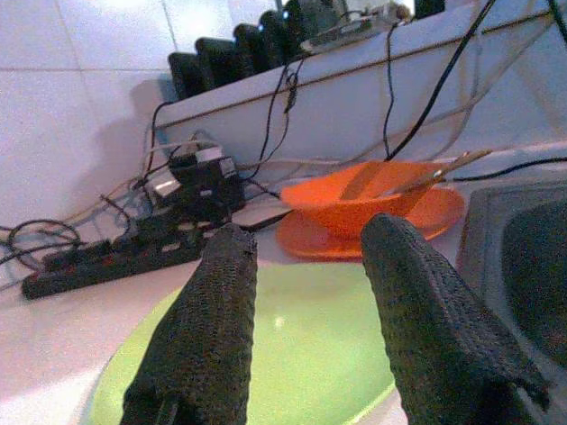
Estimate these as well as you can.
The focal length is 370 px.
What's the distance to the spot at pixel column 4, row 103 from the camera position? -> 0.584 metres
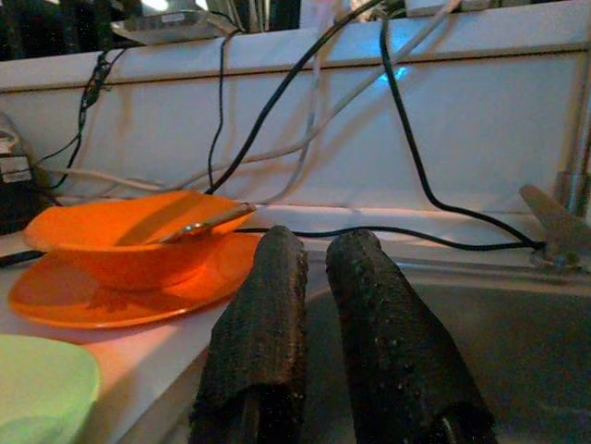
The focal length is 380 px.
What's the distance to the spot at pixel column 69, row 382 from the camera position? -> 0.198 metres
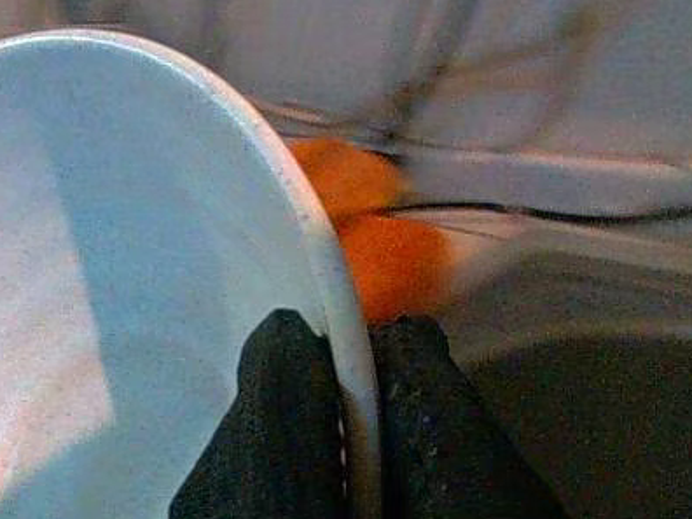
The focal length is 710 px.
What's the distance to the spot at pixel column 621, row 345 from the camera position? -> 0.321 metres
